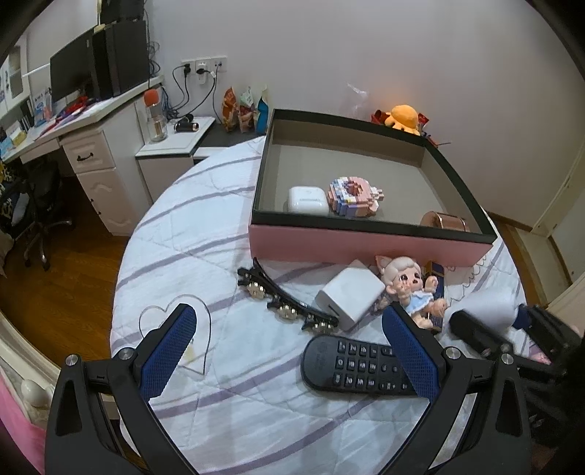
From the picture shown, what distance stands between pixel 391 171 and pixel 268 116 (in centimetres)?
80.8

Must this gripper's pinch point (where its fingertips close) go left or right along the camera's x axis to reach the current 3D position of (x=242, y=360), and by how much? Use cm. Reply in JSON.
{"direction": "left", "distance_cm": 3.3}

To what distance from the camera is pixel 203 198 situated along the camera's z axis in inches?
9.72

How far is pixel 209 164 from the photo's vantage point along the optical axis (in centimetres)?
29.4

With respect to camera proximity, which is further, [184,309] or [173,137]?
[173,137]

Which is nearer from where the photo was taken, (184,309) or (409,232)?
(184,309)

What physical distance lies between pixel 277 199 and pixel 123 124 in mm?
906

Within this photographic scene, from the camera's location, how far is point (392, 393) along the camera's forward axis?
126mm

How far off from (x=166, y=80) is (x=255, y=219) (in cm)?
123.4

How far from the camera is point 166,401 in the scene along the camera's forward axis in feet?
0.382

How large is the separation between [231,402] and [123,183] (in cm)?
99.7

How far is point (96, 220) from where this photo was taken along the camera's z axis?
110.2 cm

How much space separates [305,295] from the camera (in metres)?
0.187

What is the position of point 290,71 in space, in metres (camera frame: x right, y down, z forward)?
(0.014, -0.813, 0.860)

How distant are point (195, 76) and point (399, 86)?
1.042 metres

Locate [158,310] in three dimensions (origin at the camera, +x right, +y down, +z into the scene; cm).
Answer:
(-10.8, 5.8, 16.1)

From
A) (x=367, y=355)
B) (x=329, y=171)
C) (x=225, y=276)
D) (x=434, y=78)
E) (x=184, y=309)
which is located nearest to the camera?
(x=184, y=309)

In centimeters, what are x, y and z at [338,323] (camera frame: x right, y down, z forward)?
(4.0, 6.5, 16.6)

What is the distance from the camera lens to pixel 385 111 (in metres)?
0.976

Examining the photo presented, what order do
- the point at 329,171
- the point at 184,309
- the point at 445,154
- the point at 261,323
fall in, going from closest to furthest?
1. the point at 184,309
2. the point at 261,323
3. the point at 329,171
4. the point at 445,154

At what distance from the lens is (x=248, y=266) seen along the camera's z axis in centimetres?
19.8

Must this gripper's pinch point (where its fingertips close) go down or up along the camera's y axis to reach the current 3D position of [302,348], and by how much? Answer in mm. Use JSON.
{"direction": "down", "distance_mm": 47}

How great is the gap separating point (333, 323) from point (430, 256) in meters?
0.130

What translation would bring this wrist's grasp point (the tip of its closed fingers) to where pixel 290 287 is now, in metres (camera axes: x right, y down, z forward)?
(0.003, 0.005, 0.060)

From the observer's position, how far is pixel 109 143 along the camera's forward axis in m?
0.616

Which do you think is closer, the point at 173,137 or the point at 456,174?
the point at 456,174

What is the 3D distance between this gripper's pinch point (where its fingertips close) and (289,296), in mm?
46
